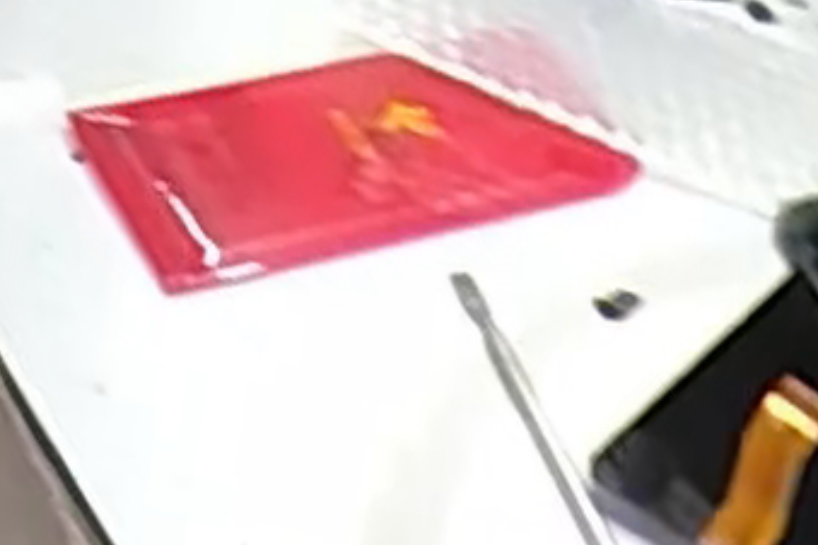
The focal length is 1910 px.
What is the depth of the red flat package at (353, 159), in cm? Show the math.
Opposite edges: (136, 249), (631, 155)
Real size ≈ 14.9 cm
Apparent size = √((631 − 136)² + (249 − 155)²) = 504 px
Depth = focal length × real size ÷ apparent size = 1910 × 14.9 ÷ 504 = 56.5 cm
